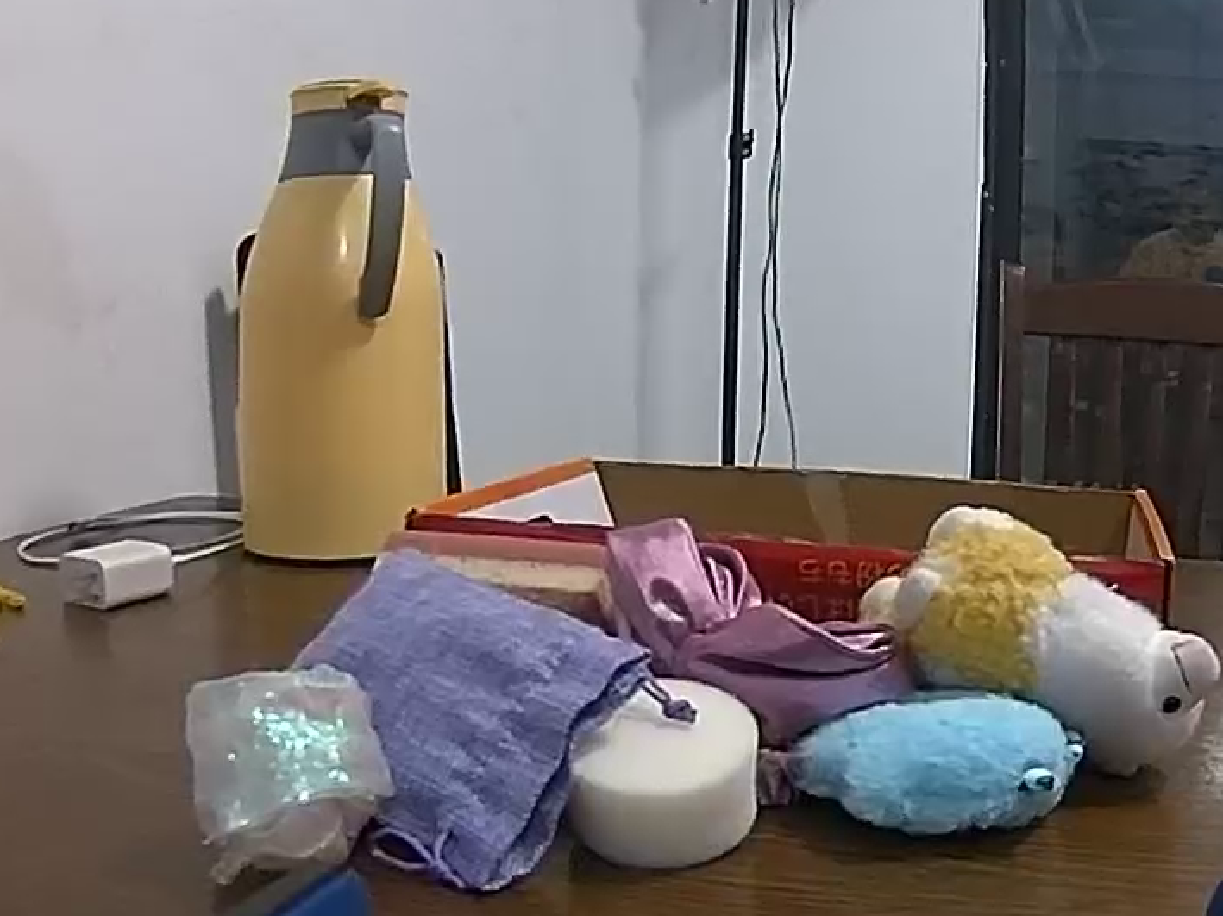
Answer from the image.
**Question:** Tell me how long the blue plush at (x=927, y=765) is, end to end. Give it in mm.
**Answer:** Roughly 91 millimetres.

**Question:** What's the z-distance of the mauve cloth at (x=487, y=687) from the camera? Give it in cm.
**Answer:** Roughly 37.8 centimetres.

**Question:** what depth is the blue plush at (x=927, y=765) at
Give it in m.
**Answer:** Roughly 0.381 metres.

